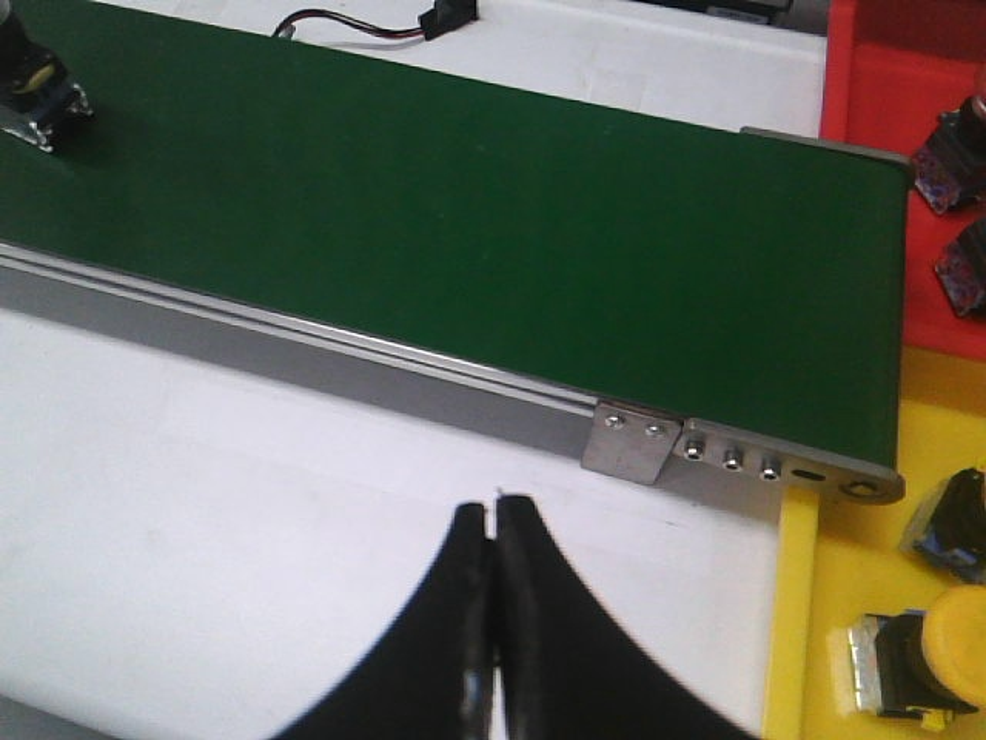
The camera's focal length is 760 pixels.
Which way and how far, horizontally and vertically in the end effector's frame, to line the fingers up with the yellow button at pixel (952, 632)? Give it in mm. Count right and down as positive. 143, 97
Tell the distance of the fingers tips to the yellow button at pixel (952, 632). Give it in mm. 199
